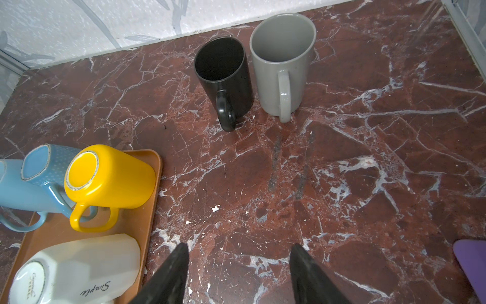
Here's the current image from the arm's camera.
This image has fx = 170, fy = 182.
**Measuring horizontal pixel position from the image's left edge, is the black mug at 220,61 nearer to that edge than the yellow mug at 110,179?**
no

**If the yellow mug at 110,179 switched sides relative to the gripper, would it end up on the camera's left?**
no

